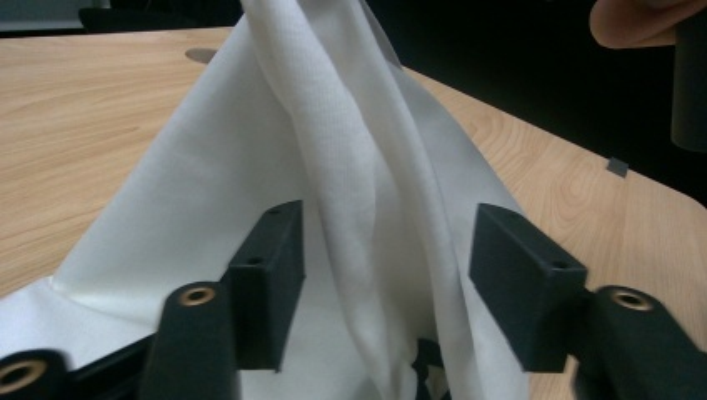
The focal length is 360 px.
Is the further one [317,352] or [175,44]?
[175,44]

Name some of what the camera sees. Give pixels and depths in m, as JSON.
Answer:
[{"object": "cloth", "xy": [334, 150], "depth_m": 0.099}]

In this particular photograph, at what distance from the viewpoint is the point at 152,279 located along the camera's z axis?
0.154 m

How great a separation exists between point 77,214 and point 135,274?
7.2 cm

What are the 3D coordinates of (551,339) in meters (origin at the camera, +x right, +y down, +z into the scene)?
(0.039, 0.028, 0.072)

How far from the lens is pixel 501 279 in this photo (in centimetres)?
8.5

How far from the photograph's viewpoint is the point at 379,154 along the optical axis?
0.109 m

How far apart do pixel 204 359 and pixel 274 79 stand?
7.8 cm

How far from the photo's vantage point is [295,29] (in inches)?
3.65

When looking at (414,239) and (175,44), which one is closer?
(414,239)

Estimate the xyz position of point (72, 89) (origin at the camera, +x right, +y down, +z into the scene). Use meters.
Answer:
(-0.223, -0.089, 0.285)

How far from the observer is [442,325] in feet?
0.364

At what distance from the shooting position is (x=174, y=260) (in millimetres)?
155

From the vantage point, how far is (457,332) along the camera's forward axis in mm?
109

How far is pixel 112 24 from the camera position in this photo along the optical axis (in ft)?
3.593

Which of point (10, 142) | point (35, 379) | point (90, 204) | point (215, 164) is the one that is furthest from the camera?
point (10, 142)

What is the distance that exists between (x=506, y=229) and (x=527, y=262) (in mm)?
12

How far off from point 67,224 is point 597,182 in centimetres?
43.8
